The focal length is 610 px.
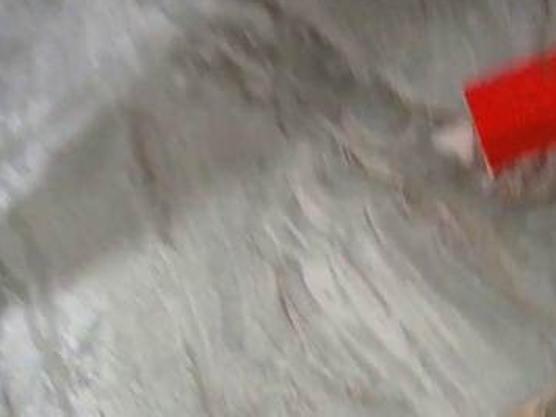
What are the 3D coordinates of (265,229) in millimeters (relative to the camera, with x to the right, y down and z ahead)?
(-6, 12, 321)

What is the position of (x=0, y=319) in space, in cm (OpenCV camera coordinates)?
(-17.8, 7.2, 39.4)

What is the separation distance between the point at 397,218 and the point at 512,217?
0.172 ft

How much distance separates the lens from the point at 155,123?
1.335ft

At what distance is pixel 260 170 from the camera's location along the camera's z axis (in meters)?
0.34

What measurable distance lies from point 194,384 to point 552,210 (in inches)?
7.23

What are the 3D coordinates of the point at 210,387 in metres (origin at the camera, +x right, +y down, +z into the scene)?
(-0.033, 0.087, 0.292)

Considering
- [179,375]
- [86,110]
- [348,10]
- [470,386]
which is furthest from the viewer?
[86,110]

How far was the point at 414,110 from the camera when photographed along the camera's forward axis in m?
0.31

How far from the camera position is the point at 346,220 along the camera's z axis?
0.980 ft

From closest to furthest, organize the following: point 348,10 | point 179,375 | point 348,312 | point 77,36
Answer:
point 348,312, point 179,375, point 348,10, point 77,36

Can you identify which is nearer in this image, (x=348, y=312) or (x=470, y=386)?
(x=470, y=386)

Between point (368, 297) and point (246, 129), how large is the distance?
137 millimetres

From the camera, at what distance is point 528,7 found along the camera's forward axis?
30.5cm

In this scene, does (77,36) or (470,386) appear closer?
(470,386)

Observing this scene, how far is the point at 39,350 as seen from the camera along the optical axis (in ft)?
1.19

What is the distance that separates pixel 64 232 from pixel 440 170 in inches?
9.66

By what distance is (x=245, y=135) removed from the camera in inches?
14.20

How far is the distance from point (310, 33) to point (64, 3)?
0.27 meters

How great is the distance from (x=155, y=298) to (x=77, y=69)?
22.9 centimetres

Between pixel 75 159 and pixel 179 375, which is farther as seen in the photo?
pixel 75 159

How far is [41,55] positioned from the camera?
0.52 meters

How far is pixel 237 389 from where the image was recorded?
0.28m
